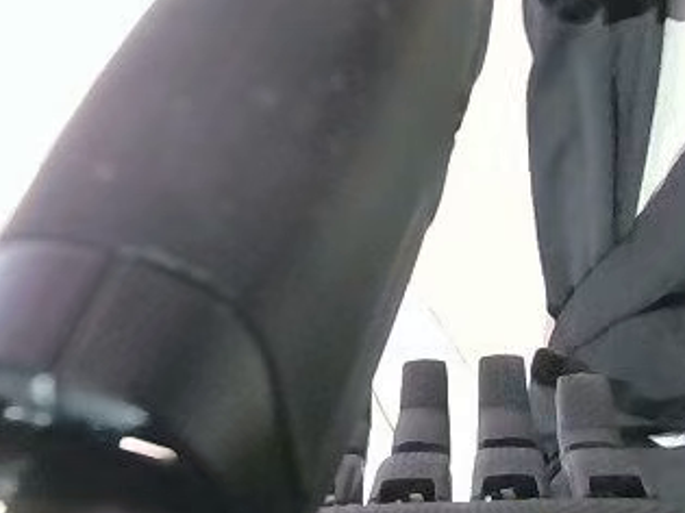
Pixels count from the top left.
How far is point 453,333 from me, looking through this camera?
It's 0.697 meters away.

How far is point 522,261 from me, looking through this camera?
It's 0.572 meters away.

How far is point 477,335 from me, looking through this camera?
It's 0.655 meters away.

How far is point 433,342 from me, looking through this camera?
It's 0.734 meters away.

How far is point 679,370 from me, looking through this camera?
It's 0.365 meters away.

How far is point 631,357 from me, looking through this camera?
It's 0.388 meters away.

